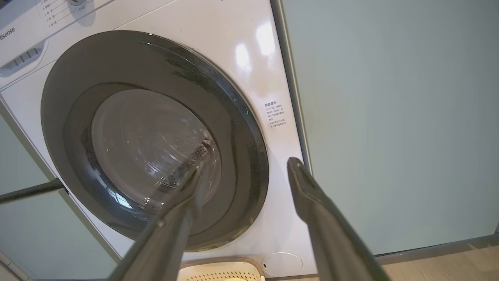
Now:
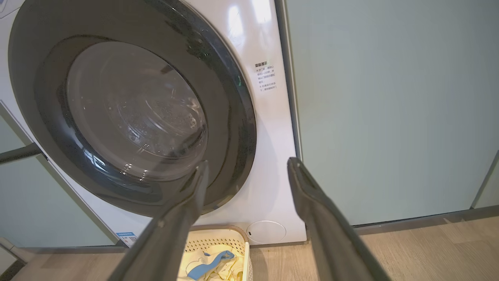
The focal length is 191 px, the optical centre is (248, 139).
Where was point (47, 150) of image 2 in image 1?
[70, 185]
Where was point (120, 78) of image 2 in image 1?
[140, 118]
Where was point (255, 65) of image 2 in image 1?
[264, 104]
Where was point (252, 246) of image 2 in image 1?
[267, 279]
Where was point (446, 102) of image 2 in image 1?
[455, 128]
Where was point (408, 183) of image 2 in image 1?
[426, 209]
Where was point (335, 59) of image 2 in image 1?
[340, 94]
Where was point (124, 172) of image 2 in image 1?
[142, 206]
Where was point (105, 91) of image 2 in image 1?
[126, 130]
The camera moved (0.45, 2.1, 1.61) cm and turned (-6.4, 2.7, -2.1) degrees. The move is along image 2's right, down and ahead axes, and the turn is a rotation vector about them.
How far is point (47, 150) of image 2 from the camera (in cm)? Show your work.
Same point in image 1: (70, 185)
Lens distortion: too large to triangulate
Estimated depth: about 38.9 cm
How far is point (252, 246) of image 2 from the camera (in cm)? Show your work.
Same point in image 1: (267, 279)
Lens distortion: small
Corrected for the turn = (267, 279) rotated by (6.4, -2.7, 2.1) degrees = (253, 249)
Disparity in y = 249 - 246 = 3 px, too small to triangulate
Estimated depth: about 59.1 cm
